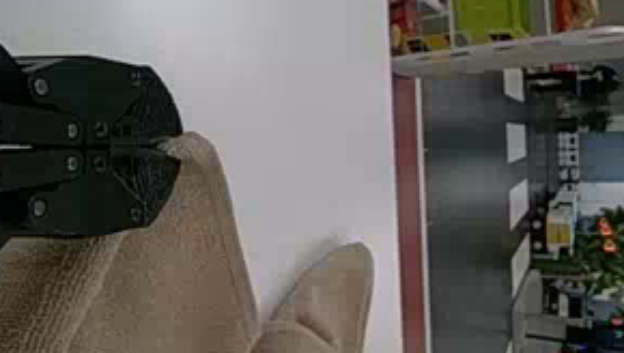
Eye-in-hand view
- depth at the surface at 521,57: 228.5 cm
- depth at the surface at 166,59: 28.1 cm
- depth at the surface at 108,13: 25.0 cm
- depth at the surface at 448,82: 382.1 cm
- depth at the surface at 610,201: 948.1 cm
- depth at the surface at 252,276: 34.8 cm
